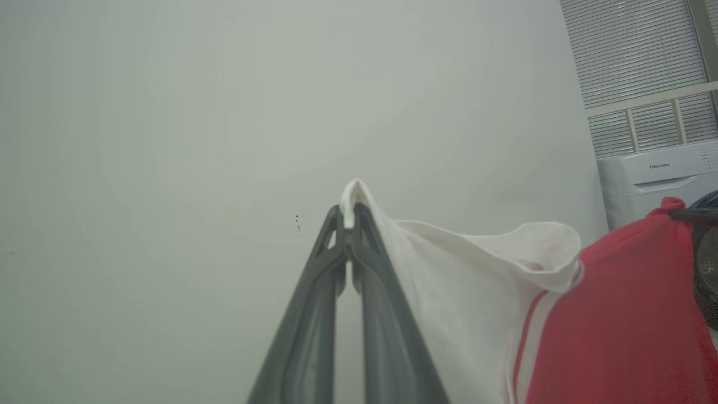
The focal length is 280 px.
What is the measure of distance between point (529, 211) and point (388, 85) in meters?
0.568

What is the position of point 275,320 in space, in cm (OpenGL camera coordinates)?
(-17.9, -27.1, -57.8)

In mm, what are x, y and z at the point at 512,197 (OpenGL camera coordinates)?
(459, -13, -822)

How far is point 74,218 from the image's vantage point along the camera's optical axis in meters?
0.473

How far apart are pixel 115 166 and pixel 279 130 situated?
1.090 feet

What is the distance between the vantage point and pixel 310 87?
2.240ft

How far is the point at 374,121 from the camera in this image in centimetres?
72.1

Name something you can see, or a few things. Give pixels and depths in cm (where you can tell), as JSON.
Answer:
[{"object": "white sleeve", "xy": [477, 291]}, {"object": "pale wall", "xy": [168, 139], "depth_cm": 57.0}, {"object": "white washing machine", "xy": [656, 173]}]

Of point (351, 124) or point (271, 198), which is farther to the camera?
point (351, 124)

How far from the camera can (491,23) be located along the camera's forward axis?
86.1 cm

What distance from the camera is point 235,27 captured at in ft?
2.068

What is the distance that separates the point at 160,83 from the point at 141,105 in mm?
62

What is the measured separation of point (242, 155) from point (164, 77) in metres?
0.221

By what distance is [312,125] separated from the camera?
0.670 metres

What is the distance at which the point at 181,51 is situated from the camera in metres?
0.576

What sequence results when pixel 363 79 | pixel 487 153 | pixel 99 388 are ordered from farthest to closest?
1. pixel 487 153
2. pixel 363 79
3. pixel 99 388

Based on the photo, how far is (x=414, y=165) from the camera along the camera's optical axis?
738mm

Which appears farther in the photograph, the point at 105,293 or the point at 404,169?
the point at 404,169
